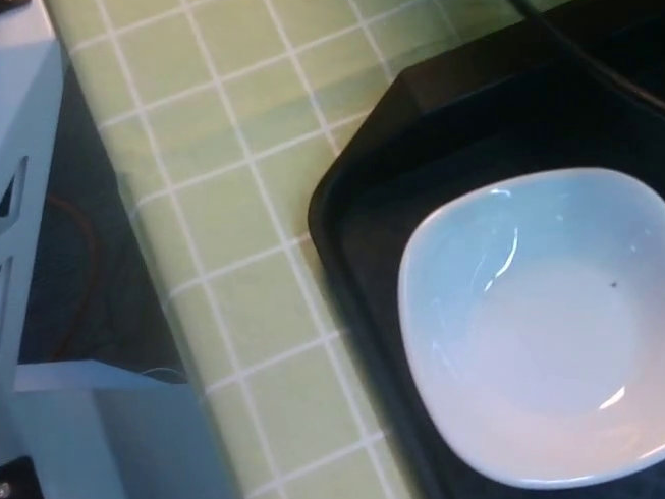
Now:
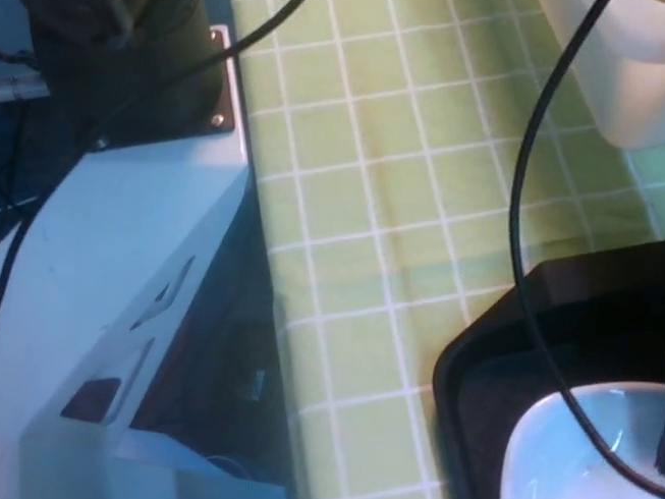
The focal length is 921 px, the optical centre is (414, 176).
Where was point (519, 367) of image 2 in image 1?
[405, 189]
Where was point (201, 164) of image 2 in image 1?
[1, 48]
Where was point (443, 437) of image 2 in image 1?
[333, 283]
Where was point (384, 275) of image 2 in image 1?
[235, 125]
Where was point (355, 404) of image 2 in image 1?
[231, 271]
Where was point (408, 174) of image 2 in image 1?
[241, 8]
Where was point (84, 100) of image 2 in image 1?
out of view
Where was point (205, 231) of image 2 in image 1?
[29, 125]
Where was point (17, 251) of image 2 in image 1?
out of view
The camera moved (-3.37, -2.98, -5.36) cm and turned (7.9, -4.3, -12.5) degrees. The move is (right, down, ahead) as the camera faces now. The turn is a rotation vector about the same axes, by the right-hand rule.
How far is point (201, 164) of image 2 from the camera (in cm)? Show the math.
In image 1: (1, 48)
Lens distortion: small
With the camera's turn undone = (1, 48) rotated by (-7.9, 4.3, 12.5) degrees = (109, 102)
Parallax in x = 109 - 201 = -92 px
Pixels from centre = 109 - 414 = -305 px
Depth = (focal length * move right - pixels from centre * move ahead) / parallax = (921 * (-3.37) - (-305) * (-5.36)) / (-92) = (-3103.77 - 1634.8) / (-92) = -4738.57 / (-92) = 51.5 cm
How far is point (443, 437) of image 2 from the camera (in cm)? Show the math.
In image 1: (333, 283)
Lens distortion: small
With the camera's turn undone = (333, 283) rotated by (-7.9, 4.3, 12.5) degrees = (365, 400)
Parallax in x = 365 - 443 = -78 px
Pixels from centre = 365 - 414 = -49 px
Depth = (focal length * move right - pixels from centre * move ahead) / parallax = (921 * (-3.37) - (-49) * (-5.36)) / (-78) = (-3103.77 - 262.64) / (-78) = -3366.41 / (-78) = 43.2 cm
